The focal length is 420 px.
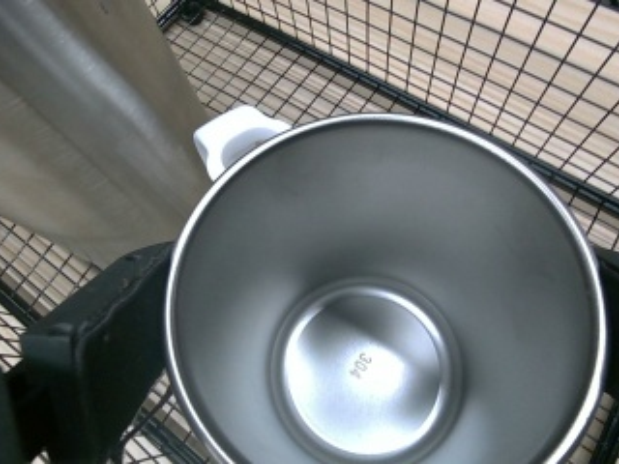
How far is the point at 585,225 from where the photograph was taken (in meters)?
0.194

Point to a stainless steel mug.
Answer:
(385,298)

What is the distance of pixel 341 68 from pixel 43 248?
18.9cm

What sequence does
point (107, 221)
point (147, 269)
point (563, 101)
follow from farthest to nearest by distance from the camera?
point (563, 101) → point (107, 221) → point (147, 269)

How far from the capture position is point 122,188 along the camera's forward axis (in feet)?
0.474

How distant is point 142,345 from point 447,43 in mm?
244

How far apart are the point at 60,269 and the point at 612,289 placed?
9.21 inches

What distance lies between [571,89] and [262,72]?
177mm

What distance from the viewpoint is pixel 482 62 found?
239 mm

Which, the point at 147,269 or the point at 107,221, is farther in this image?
the point at 107,221

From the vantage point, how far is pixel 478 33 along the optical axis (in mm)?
246

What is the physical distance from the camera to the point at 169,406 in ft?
0.622

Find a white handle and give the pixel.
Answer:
[233, 136]

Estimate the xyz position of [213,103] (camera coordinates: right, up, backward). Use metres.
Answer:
(-0.056, 0.076, -0.252)

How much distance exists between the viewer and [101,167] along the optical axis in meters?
0.133

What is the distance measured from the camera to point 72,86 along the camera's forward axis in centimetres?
11.0

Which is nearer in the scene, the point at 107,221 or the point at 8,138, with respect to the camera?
the point at 8,138

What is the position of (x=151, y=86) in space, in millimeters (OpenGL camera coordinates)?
(-49, 46, -134)

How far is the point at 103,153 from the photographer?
5.08 inches
